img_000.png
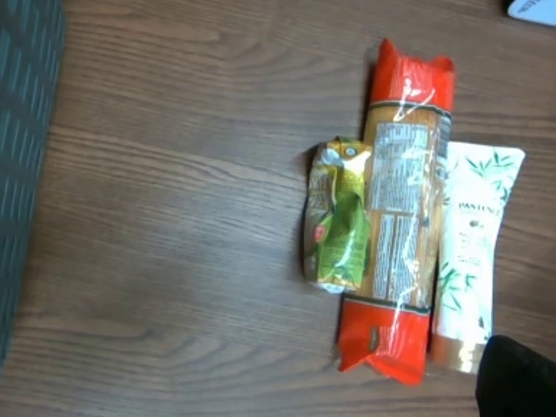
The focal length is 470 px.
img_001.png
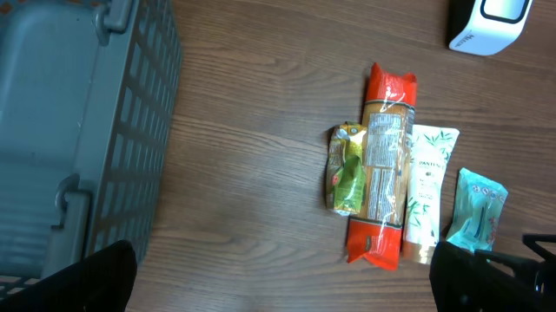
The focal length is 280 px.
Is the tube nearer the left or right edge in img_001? Right.
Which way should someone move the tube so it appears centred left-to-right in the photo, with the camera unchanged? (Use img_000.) Left.
